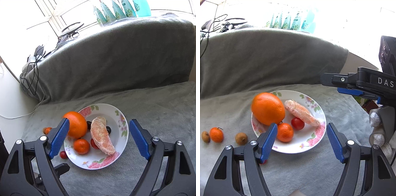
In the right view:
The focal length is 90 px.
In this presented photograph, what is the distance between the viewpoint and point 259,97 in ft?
0.56

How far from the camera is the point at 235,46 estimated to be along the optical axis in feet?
0.62

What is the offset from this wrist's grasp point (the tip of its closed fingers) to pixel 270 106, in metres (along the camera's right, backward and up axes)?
(-0.056, -0.037, 0.023)

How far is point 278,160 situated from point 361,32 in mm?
1979

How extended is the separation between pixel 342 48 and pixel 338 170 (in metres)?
0.45

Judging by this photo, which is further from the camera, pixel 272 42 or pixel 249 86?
pixel 249 86

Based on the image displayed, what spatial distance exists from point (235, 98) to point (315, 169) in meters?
0.29

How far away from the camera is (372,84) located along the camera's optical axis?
71 millimetres

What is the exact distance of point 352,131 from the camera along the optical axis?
24.0 centimetres

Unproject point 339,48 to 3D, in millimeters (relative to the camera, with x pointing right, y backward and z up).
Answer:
(175, -333, 218)

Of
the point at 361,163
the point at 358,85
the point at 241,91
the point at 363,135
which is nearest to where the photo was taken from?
the point at 358,85

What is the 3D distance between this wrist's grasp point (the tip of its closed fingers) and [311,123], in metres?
0.08

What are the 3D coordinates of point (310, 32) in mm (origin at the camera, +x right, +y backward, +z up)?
(81, -514, 452)

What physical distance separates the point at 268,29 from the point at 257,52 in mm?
76

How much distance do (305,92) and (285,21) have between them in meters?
0.54

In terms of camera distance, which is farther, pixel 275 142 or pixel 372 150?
pixel 275 142

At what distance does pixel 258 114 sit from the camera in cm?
16.5

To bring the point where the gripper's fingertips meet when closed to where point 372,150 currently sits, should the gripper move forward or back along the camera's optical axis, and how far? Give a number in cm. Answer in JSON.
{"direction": "back", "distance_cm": 7.7}

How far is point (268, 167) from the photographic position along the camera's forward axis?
138 mm

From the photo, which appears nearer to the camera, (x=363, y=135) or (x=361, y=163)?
(x=361, y=163)

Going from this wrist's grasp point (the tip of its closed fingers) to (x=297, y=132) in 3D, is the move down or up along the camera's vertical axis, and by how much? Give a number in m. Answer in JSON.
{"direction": "down", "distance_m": 0.043}

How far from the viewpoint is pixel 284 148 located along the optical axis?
157 millimetres

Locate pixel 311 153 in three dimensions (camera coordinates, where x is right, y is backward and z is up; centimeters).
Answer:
(2.8, -17.8, -12.3)

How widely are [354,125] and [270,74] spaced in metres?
0.34

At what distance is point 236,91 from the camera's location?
0.916 feet

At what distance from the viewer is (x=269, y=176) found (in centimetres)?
12.2

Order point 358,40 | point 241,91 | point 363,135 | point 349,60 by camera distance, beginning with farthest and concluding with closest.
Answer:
point 358,40
point 349,60
point 241,91
point 363,135
